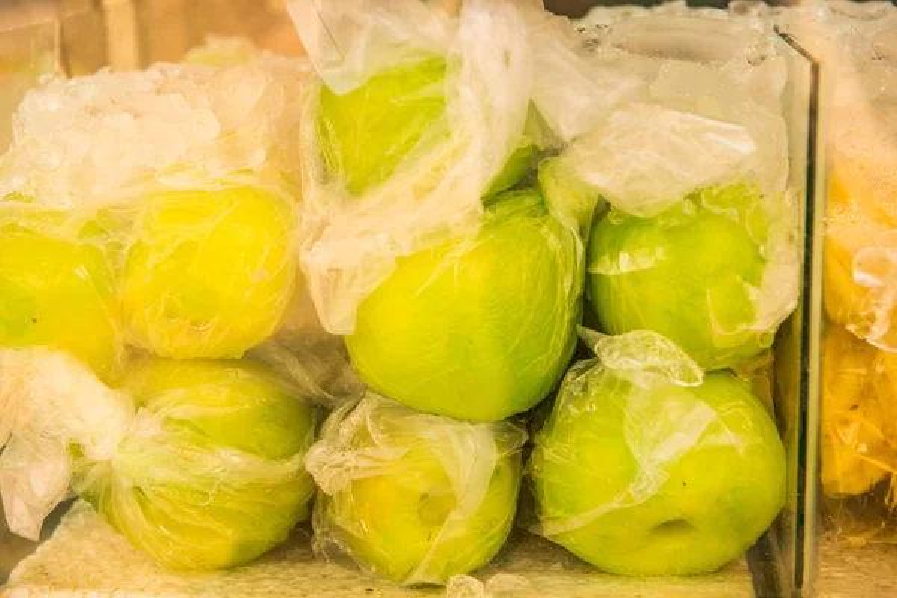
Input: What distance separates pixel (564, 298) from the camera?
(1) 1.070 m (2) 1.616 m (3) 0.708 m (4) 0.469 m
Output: 4
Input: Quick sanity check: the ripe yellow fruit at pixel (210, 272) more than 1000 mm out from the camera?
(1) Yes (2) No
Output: 2
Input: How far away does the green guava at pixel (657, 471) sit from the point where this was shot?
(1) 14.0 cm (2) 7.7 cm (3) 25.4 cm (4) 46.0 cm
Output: 4
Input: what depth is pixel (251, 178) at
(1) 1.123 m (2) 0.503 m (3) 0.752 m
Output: 2
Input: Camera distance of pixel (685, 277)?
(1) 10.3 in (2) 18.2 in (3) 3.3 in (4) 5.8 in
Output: 2
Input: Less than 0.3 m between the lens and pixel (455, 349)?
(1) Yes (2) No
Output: 2
